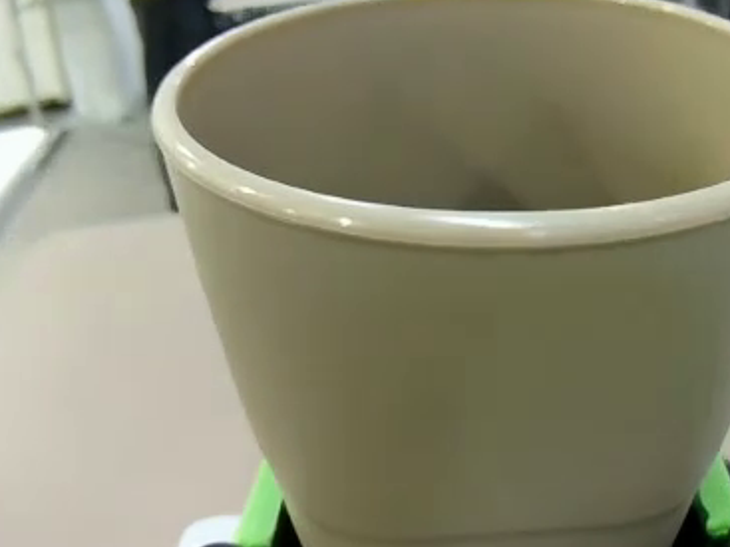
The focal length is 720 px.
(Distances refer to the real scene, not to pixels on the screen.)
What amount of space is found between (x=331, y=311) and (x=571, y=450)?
0.029 metres

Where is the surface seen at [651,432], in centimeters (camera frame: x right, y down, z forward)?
(3.0, 1.7, 7.1)

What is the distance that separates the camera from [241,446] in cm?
47.9

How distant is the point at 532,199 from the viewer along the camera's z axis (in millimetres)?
127

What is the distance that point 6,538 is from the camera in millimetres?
419

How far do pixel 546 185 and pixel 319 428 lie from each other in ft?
0.224

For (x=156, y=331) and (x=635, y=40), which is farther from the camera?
(x=156, y=331)

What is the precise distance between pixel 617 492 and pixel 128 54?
3830mm

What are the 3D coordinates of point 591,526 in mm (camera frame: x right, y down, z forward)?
(26, 31, 80)

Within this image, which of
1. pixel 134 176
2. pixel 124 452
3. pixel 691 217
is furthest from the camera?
pixel 134 176

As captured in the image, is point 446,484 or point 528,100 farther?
point 528,100

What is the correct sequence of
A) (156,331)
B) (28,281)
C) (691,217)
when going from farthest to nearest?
1. (28,281)
2. (156,331)
3. (691,217)

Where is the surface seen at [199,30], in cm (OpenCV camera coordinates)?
(-52.7, -74.5, 214.3)

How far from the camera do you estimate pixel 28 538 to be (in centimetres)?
41.9

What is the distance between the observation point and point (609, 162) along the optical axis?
116 mm

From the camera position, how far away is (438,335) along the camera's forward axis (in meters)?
0.062

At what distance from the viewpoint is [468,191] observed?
128 millimetres

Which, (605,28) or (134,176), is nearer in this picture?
(605,28)

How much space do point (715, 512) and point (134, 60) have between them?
151.52 inches

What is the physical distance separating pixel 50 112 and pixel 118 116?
1.570 feet

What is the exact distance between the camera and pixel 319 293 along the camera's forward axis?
6.3 cm

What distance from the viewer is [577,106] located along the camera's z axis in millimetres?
116

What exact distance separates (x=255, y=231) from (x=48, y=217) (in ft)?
9.740
